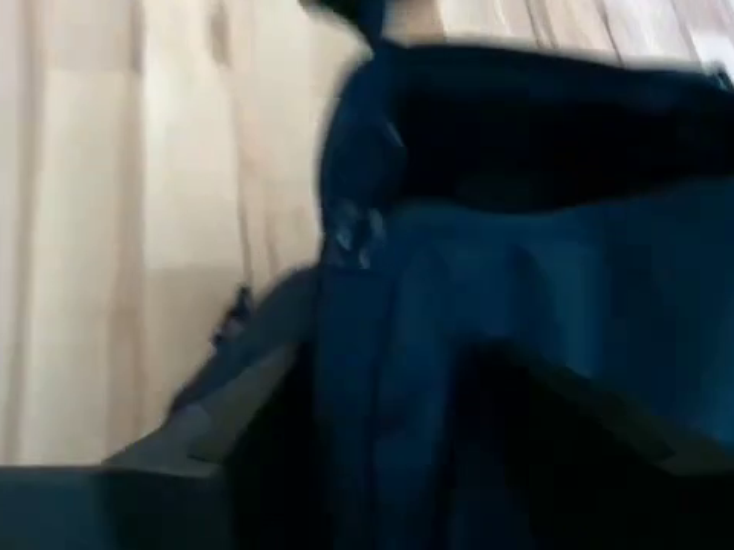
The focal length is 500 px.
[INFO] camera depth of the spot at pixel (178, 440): 0.061 m
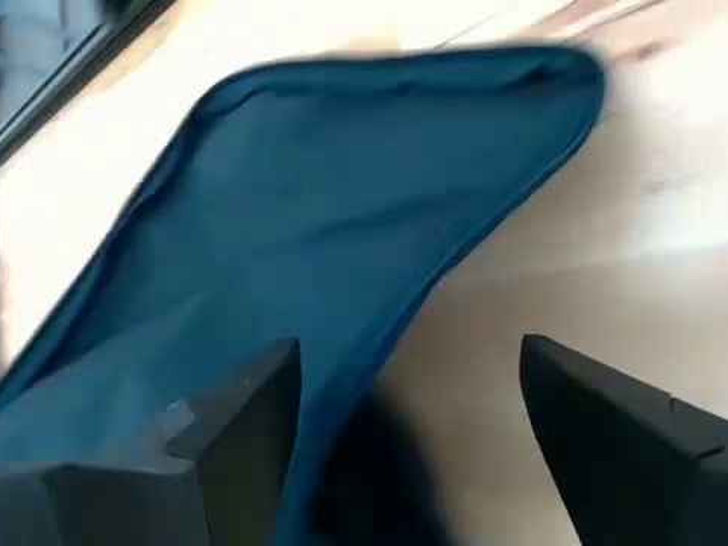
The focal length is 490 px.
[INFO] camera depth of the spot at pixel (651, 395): 0.075 m
